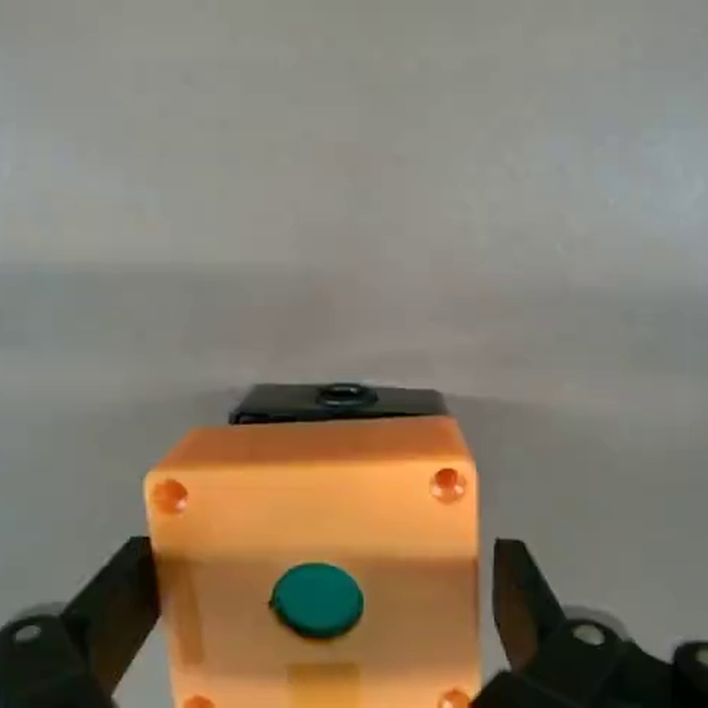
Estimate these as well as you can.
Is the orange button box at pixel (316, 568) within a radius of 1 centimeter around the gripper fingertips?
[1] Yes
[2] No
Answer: [2] No
